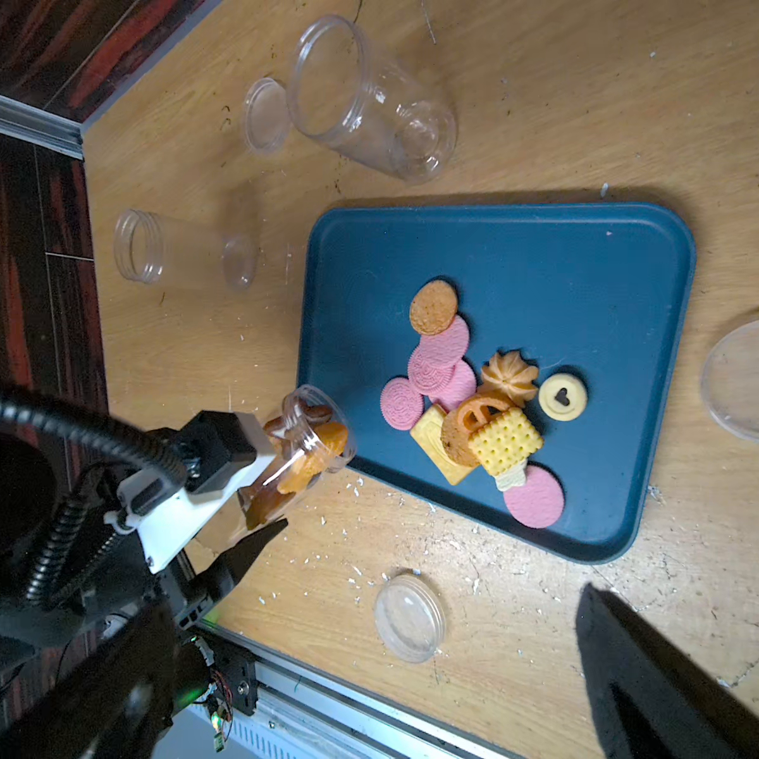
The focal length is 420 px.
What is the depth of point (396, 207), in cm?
36.4
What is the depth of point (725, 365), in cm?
24.3
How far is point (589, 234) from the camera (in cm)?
27.9
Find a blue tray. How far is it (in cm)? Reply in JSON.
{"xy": [580, 275], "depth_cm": 28.3}
